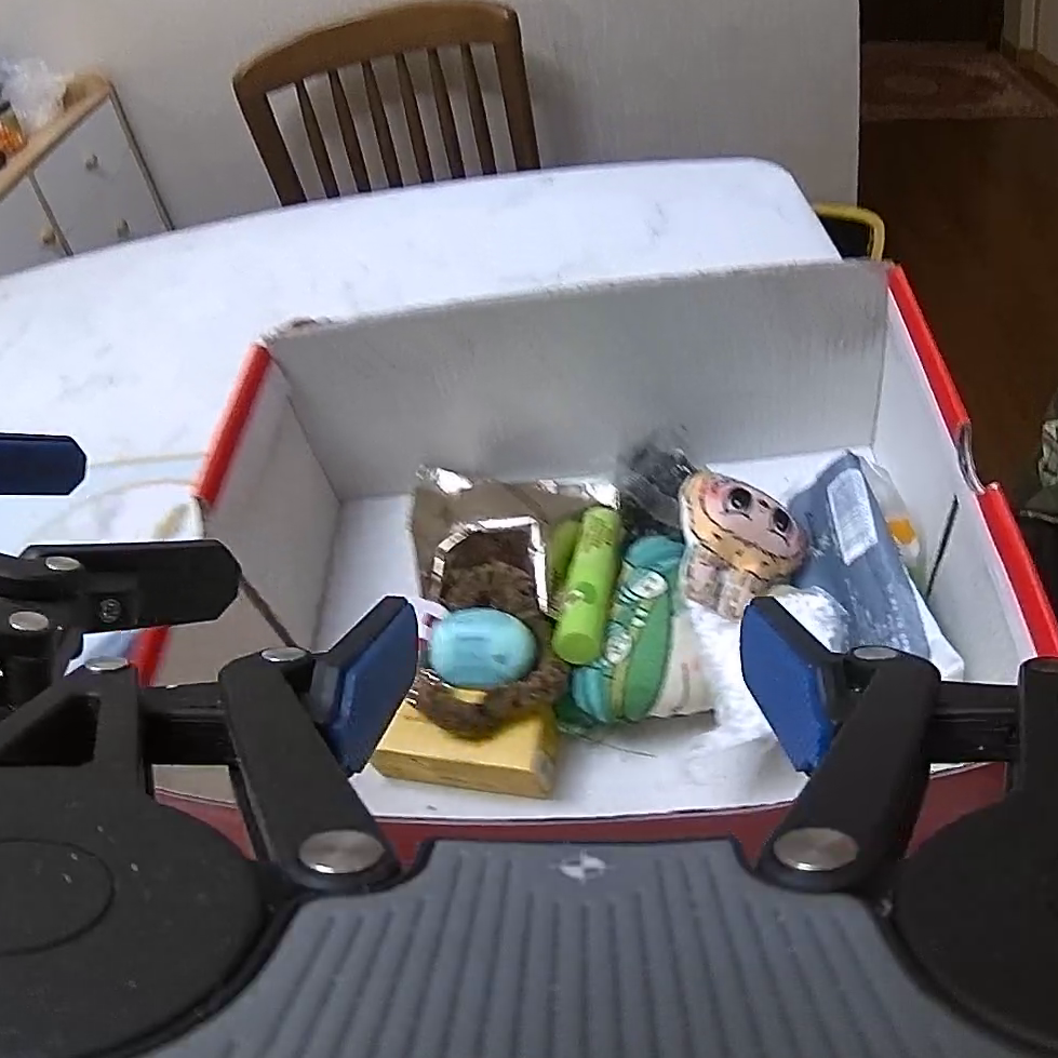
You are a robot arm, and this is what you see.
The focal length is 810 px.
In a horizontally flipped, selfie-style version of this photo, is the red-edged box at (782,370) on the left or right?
Left
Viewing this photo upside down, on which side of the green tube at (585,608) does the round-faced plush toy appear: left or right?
Left
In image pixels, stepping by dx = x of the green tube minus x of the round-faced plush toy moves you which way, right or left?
Left
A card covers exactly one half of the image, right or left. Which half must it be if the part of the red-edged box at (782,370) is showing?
Left
